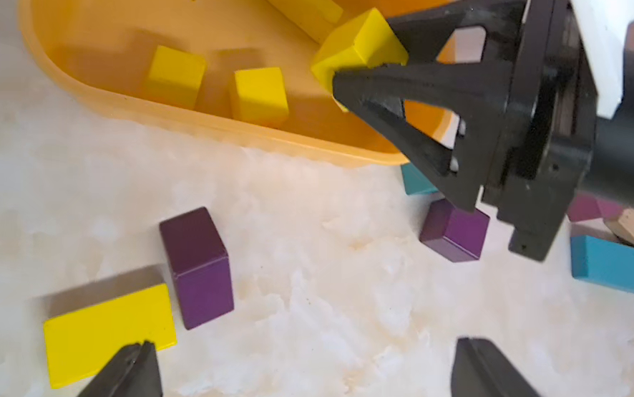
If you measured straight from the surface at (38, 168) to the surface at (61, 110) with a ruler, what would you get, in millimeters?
33mm
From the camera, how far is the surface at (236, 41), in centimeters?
31.3cm
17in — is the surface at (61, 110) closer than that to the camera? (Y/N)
Y
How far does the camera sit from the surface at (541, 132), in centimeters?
17.5cm
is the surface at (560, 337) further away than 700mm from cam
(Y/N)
N
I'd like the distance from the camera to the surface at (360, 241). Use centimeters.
32.7cm
